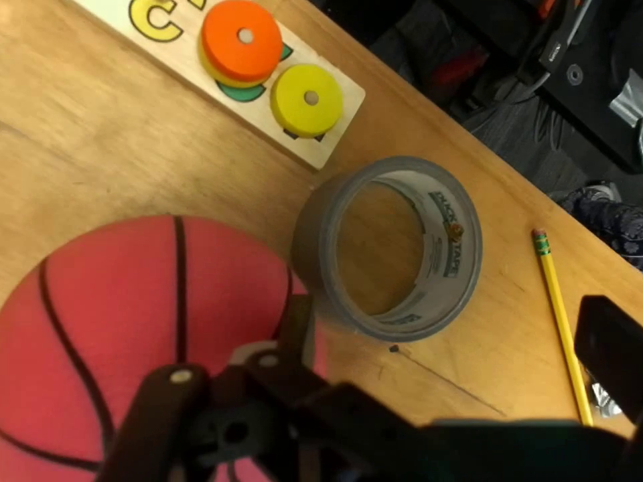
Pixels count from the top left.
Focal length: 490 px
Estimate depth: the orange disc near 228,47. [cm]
22.6
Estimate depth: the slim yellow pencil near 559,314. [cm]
32.1
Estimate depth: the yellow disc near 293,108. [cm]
24.6
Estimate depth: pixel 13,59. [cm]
22.9
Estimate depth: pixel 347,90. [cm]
26.6
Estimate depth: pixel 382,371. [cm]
28.5
